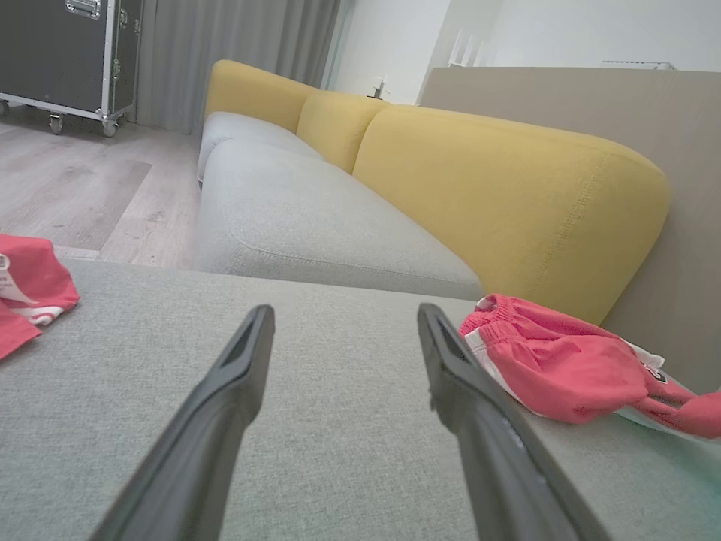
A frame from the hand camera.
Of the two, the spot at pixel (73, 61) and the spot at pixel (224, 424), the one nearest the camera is the spot at pixel (224, 424).
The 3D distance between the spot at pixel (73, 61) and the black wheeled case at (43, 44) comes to 0.15 m.
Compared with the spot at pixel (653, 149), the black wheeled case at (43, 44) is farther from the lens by 0.90 m.
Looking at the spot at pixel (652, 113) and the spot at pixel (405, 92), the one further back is the spot at pixel (405, 92).
